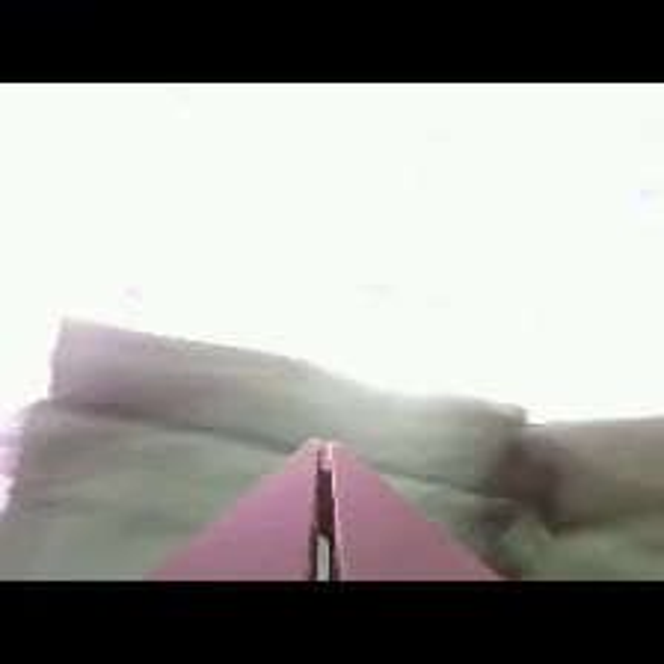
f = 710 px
The surface at (x=629, y=140) has a depth from the camera of 56.9 centimeters.
The camera is separated from the surface at (x=348, y=220) by 38.7 centimeters.
The straight-line distance between the surface at (x=51, y=208) and the surface at (x=333, y=182) is 15.2 centimeters.
The camera depth at the surface at (x=517, y=262) is 48.8 centimeters.
